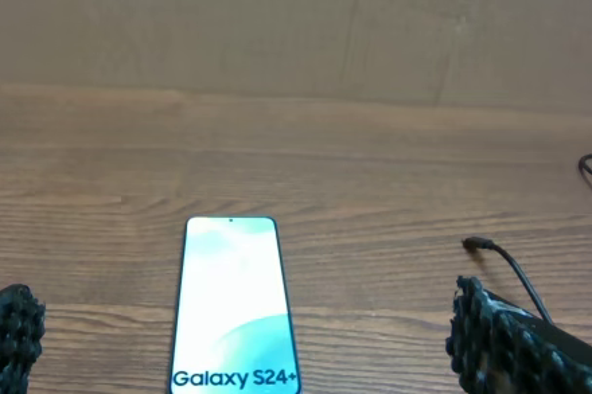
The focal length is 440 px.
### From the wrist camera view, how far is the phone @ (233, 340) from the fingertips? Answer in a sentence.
Distance from the claw tips to the phone is estimated at 19.2 centimetres.

